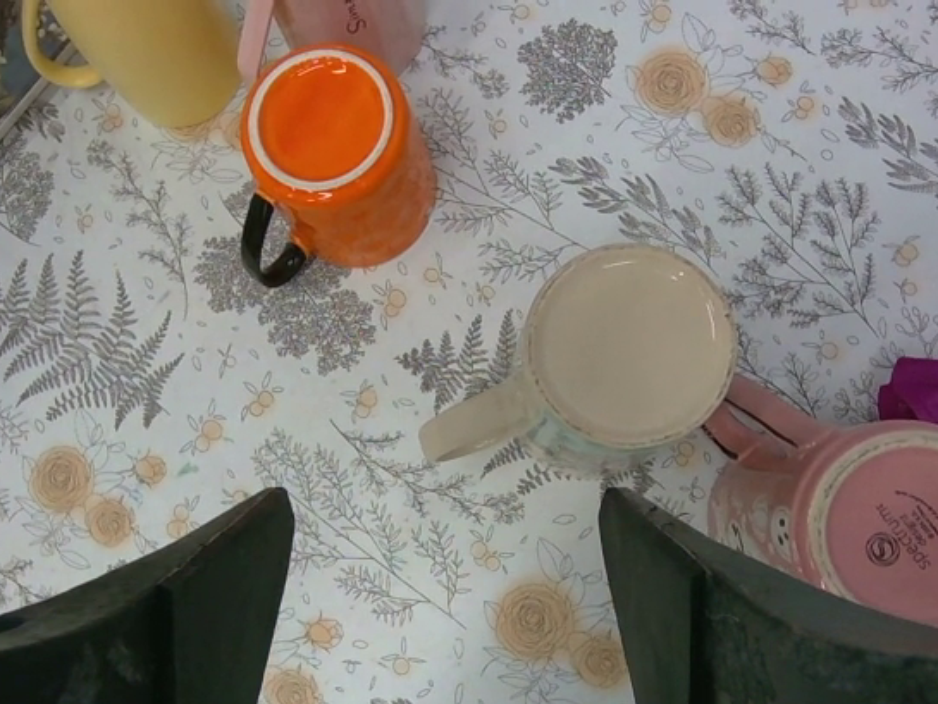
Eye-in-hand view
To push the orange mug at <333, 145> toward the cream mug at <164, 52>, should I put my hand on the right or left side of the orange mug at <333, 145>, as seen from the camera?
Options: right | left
right
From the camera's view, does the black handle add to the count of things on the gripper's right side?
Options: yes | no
no
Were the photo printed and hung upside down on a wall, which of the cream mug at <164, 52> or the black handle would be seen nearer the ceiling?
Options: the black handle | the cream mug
the black handle
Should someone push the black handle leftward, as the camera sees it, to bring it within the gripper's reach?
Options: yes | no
no
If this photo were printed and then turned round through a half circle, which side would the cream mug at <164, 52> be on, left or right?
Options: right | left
right
